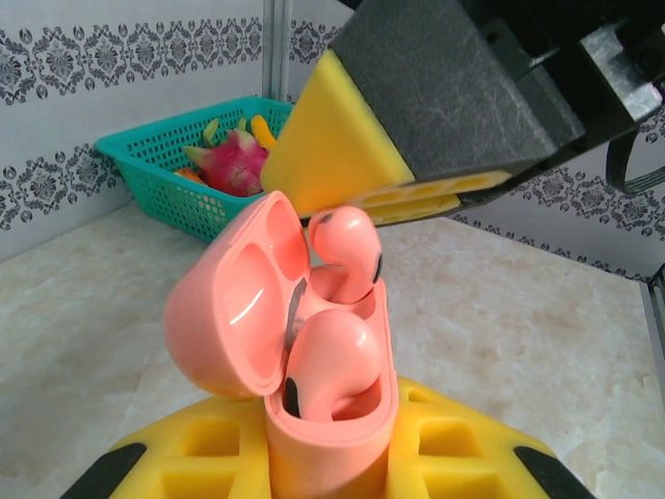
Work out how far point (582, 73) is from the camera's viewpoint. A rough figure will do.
10 cm

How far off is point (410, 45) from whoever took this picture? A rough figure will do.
9 cm

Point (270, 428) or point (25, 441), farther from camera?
point (25, 441)

